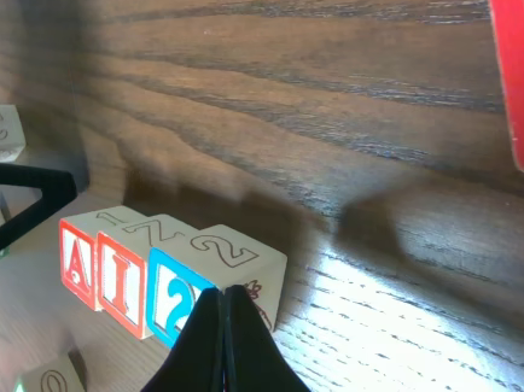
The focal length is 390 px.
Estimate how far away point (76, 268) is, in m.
0.15
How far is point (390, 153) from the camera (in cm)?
9.3
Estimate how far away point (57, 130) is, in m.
0.22
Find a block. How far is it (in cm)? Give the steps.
Location: (217, 258)
Endpoints: (147, 293), (284, 272)
Size in pixels = sqrt((284 - 147)^2 + (293 - 272)^2) = 139 px
Actual size ≈ 4.1 cm
Depth = focal length * actual size / size in pixels = 390 * 4.1 / 139 = 11.5 cm
